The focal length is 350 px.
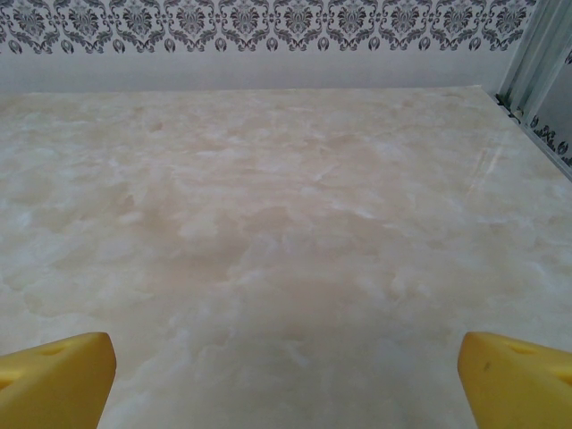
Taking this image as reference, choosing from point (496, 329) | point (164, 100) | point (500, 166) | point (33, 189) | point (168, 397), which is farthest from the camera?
point (164, 100)

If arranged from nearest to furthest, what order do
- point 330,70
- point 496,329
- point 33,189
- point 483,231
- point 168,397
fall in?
1. point 168,397
2. point 496,329
3. point 483,231
4. point 33,189
5. point 330,70

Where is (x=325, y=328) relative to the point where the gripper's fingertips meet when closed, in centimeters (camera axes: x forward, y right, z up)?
(10.7, 2.2, -2.8)

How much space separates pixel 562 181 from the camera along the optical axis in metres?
0.296

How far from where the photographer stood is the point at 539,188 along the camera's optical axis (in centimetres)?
29.0

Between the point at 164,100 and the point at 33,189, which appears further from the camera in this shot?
the point at 164,100

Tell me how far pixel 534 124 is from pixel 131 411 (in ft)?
1.657

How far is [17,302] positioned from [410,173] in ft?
0.984

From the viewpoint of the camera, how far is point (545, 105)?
0.414 meters

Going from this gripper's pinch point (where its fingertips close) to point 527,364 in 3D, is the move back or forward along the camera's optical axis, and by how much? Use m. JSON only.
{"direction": "back", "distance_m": 0.021}

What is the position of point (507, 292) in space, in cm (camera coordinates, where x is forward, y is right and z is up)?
(21.8, 13.8, -4.6)

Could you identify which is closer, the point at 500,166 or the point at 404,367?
the point at 404,367

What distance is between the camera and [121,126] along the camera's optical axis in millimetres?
357

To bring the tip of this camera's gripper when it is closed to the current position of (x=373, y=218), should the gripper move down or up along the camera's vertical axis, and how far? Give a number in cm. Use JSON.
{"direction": "up", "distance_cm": 3.5}

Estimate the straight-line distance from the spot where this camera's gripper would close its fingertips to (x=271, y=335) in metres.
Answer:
0.109

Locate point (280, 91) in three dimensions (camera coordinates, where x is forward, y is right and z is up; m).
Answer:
(0.415, -0.007, 0.150)

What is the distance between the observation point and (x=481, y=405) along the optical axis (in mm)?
85

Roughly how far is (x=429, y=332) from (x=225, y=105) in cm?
30.7

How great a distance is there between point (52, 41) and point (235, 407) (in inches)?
17.63

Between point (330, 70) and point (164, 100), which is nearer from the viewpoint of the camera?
point (164, 100)

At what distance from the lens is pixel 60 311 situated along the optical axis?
0.207 meters

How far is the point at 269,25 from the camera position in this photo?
39.6 cm

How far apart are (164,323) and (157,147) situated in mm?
189

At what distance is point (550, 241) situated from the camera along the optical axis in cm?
24.8

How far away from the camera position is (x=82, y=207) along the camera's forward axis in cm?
27.1

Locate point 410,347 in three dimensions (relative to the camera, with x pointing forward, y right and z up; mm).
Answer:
(192, 69, -71)

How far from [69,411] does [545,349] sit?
0.107 metres
